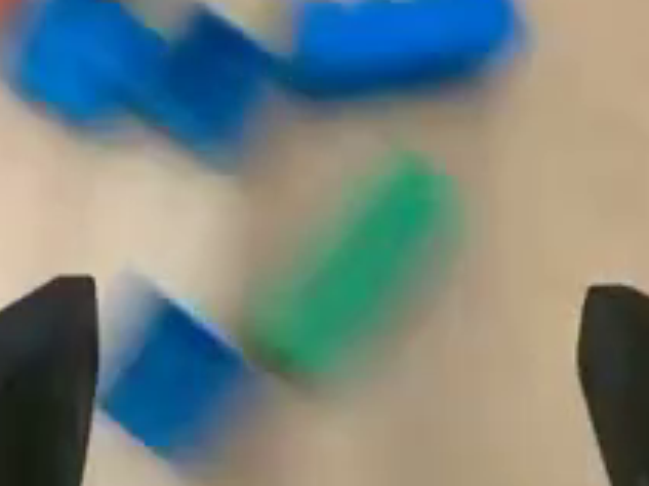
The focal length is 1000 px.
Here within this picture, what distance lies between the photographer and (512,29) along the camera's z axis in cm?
28.3

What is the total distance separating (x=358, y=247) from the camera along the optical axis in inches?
10.29

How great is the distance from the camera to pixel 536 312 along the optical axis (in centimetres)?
30.1

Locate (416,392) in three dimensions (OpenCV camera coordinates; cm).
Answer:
(2.5, 4.1, 28.7)

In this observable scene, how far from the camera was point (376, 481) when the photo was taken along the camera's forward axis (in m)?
0.279

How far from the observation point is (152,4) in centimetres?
29.2

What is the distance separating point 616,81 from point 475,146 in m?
0.056

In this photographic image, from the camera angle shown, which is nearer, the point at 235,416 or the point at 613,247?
the point at 235,416

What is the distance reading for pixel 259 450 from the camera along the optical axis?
272mm

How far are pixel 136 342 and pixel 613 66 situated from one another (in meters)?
0.181

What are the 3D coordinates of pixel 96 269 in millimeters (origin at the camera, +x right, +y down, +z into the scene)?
(-63, 7, 271)

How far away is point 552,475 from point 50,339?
0.227 m

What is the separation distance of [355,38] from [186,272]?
8.0 centimetres

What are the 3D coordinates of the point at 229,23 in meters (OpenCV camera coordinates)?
(-0.027, -0.061, 0.274)

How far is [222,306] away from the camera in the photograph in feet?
0.912

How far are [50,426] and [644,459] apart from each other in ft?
0.180

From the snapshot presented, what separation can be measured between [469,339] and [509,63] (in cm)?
9.0

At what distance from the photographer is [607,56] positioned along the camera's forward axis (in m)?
0.328

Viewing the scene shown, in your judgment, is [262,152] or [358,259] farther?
[262,152]

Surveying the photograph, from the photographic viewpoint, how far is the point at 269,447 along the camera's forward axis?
0.273 m

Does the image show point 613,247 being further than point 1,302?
Yes
